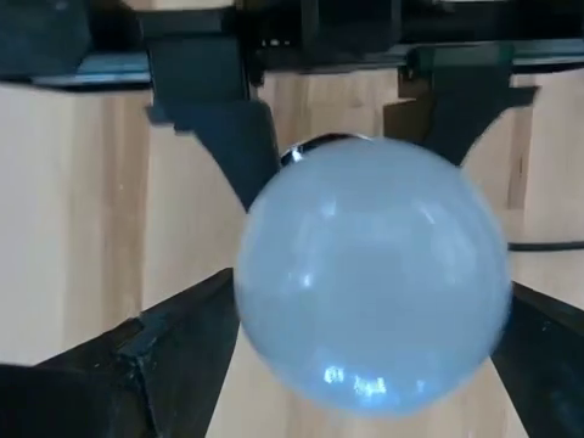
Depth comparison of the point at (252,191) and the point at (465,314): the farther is the point at (252,191).
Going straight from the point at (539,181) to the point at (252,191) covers 19cm.
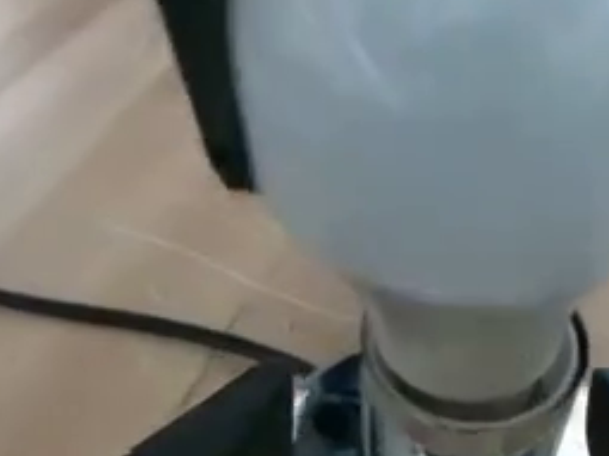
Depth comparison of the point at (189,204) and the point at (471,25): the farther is the point at (189,204).
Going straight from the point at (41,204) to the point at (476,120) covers 25cm.
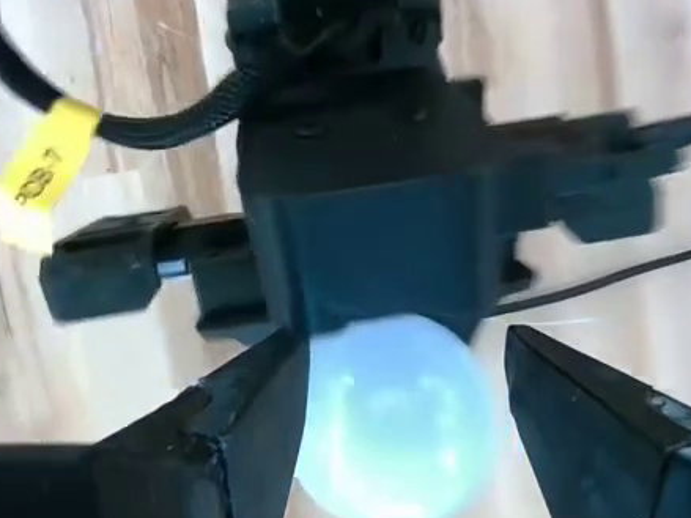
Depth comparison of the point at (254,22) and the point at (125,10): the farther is the point at (125,10).
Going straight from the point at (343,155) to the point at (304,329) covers 4cm.
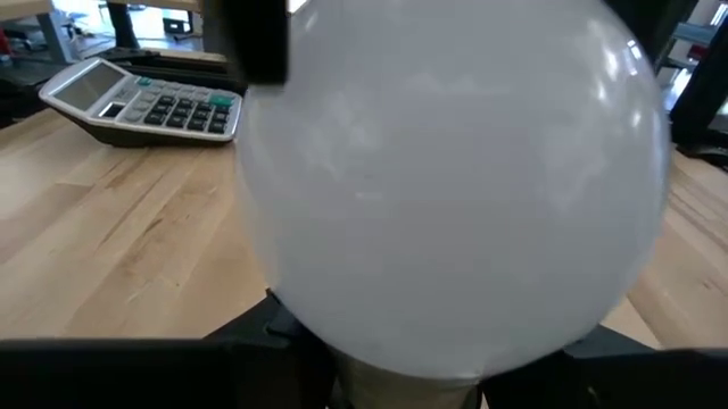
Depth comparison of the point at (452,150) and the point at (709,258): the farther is the point at (709,258).
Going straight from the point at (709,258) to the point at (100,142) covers 39cm.
